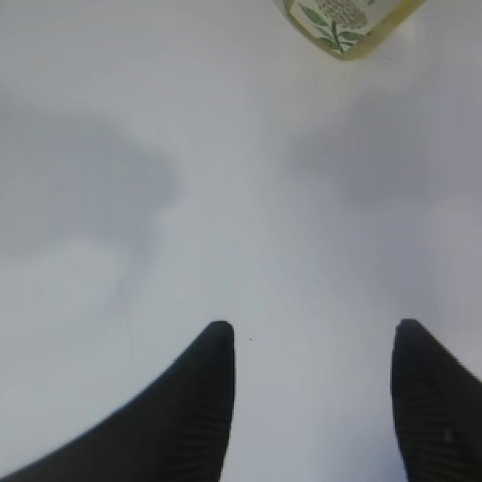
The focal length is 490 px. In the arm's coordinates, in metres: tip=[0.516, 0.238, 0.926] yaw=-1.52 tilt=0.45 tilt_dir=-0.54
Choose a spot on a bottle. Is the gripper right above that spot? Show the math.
Bottle: at (346, 27)
Going straight down, the gripper lands at: (241, 286)
Error right in the picture: about 0.041 m
Error up in the picture: about 0.121 m
Picture right, in the arm's axes = (cos(yaw), sin(yaw)) = (cos(-1.52), sin(-1.52)) = (0.051, -0.999)
Picture up, in the arm's axes = (-sin(yaw), cos(yaw)) = (0.999, 0.051)
Move = error right * picture right + error up * picture up = 0.041 * (0.051, -0.999) + 0.121 * (0.999, 0.051) = (0.123, -0.035) m
New position = tip + move = (0.516, 0.238) + (0.123, -0.035) = (0.639, 0.203) m
Length of the move = sqrt(0.123^2 + (-0.035)^2) = 0.128 m
Lined up (within 0.02 m)? 0.128 >= 0.02, so no
